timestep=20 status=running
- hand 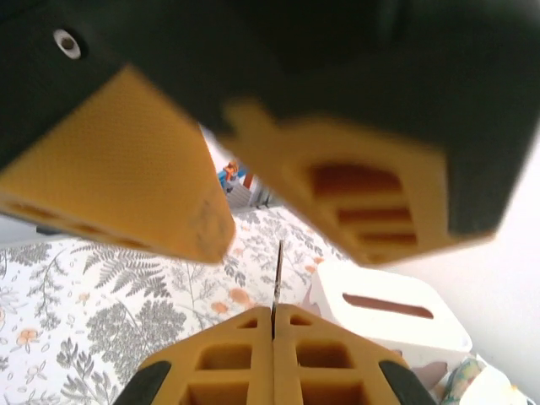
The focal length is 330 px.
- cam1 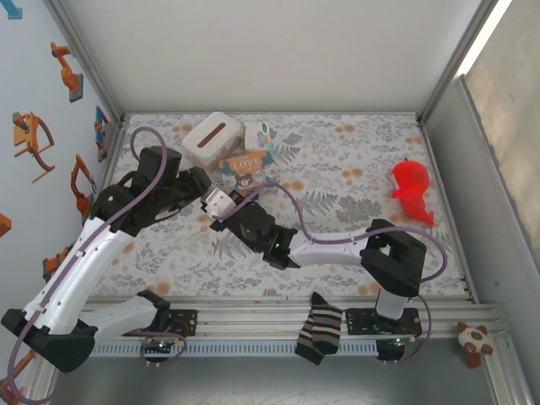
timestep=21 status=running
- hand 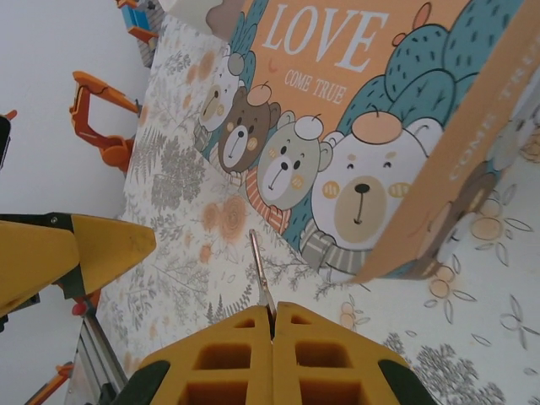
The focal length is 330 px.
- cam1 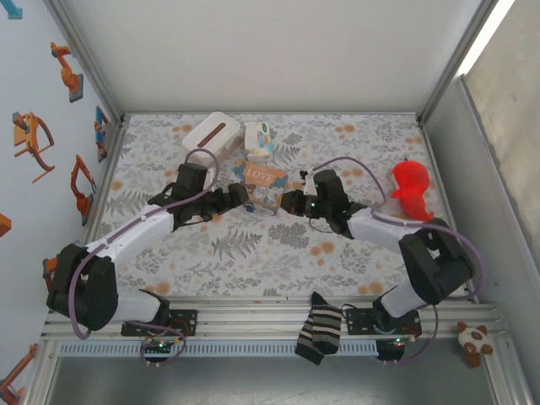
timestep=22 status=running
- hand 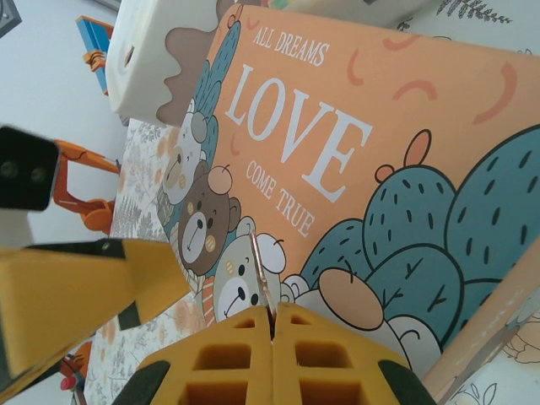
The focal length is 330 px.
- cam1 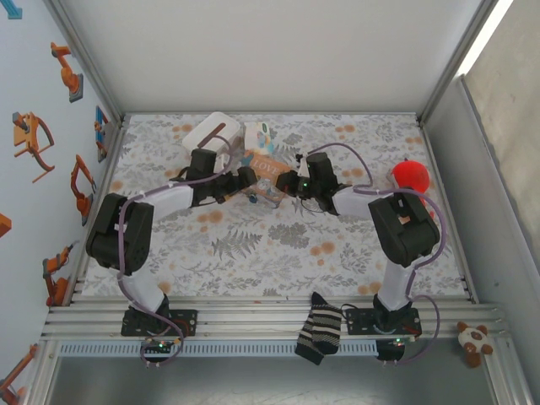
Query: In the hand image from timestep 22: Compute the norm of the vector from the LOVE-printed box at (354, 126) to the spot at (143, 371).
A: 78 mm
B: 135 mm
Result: A
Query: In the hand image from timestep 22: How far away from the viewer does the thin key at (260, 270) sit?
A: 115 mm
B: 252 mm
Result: A
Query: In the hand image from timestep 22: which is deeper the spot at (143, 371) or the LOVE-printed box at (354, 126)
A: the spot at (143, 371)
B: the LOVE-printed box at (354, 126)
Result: B
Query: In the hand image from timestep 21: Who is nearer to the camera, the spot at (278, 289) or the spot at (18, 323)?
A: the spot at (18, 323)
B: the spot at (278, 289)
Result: B
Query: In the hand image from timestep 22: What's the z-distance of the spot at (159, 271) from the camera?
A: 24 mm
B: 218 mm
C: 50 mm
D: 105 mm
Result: B
